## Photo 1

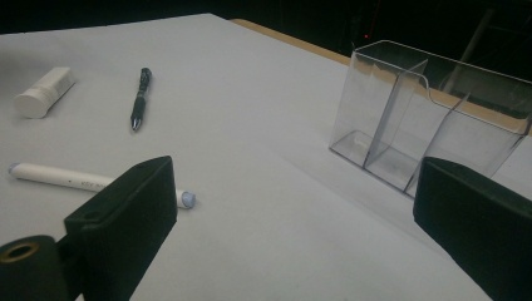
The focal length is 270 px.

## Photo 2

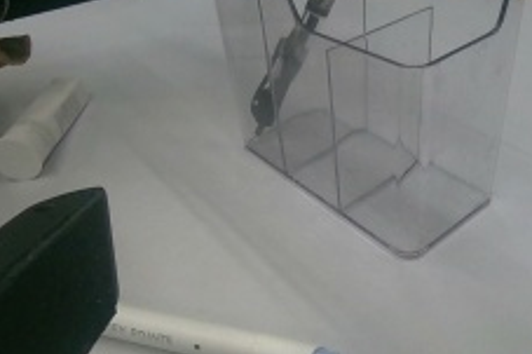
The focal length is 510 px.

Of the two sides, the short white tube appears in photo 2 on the left.
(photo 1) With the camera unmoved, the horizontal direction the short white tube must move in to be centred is right.
